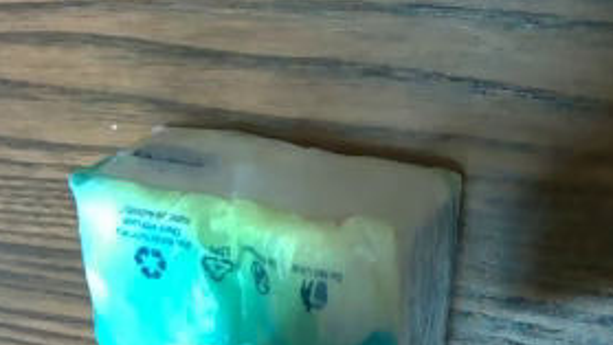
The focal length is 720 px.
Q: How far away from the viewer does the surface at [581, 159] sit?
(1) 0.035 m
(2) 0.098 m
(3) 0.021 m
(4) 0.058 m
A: 2
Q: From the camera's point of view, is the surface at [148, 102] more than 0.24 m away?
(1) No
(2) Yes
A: 1
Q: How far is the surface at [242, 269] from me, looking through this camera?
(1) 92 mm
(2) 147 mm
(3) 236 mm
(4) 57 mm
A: 1
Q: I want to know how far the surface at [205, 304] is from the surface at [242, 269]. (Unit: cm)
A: 0.8 cm.
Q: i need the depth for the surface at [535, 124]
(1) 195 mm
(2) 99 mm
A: 2
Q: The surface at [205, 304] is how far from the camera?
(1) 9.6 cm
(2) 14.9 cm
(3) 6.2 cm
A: 1
